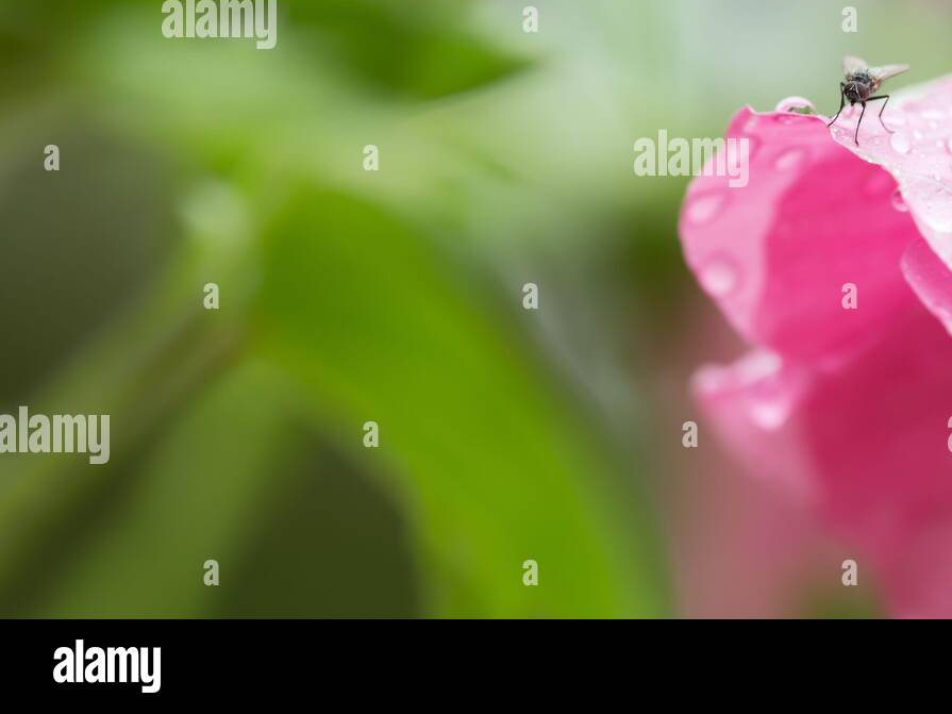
**For the green leaf at pixel [452, 418] and pixel [635, 55], which is farther from the camera?**
pixel [635, 55]

**For the fly at pixel [865, 89] and pixel [807, 30], which is farther from the camera?**
pixel [807, 30]

**Could you estimate how far pixel [727, 76] is from the camera?**
approx. 206 mm

**What's the depth of pixel [752, 47] in this frame?**
approx. 212 mm

**Length of the straight line joining pixel [635, 55] and the fly at pixel [865, 89]?**
approx. 66 mm

**Distance of pixel [807, 30] relative to the green leaf at pixel [452, 418]?**
approx. 58 mm

